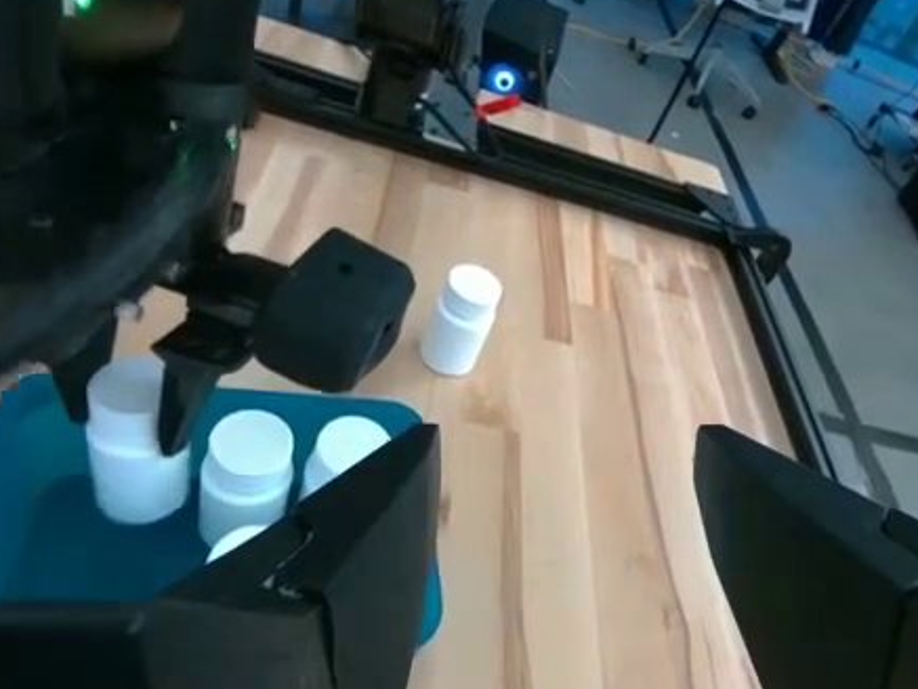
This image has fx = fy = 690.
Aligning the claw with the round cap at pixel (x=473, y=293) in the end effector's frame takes 40 millimeters to the left and 66 millimeters down.
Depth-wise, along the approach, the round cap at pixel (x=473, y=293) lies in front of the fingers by 320 millimeters.
